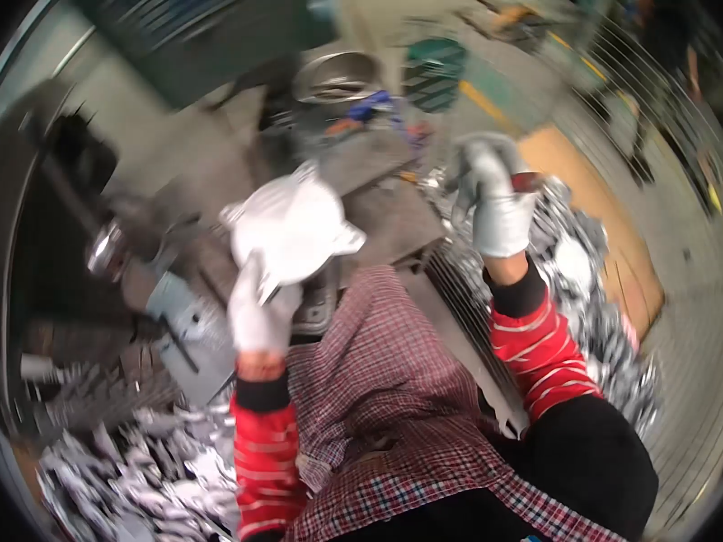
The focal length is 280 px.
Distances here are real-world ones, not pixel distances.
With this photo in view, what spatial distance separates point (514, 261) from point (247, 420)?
35.0 centimetres

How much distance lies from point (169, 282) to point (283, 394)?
1.161 ft

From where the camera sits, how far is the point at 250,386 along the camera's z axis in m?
0.286

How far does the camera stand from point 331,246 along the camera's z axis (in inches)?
12.51

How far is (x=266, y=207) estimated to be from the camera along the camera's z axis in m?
0.334

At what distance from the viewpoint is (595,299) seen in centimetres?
75.2

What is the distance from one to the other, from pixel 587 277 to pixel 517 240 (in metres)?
0.862

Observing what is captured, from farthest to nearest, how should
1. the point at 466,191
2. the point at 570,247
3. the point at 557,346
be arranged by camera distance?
1. the point at 570,247
2. the point at 557,346
3. the point at 466,191

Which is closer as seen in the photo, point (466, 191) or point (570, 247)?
point (466, 191)

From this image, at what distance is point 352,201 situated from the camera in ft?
2.472

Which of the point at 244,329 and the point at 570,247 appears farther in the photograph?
the point at 570,247

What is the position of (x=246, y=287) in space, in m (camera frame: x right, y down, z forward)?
(-0.129, 0.018, 0.293)

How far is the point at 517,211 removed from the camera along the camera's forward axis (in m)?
0.203

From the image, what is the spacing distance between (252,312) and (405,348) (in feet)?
1.035

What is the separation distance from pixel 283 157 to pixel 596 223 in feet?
3.904

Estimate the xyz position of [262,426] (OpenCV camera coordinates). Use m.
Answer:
(-0.120, 0.187, 0.282)

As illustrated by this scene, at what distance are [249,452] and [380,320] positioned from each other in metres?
0.345

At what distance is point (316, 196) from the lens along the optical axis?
331 millimetres

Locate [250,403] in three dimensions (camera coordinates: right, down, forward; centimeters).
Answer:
(-13.1, 15.7, 28.3)

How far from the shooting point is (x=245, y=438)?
0.282 metres

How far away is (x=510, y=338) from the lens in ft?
0.977

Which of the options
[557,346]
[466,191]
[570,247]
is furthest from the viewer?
[570,247]
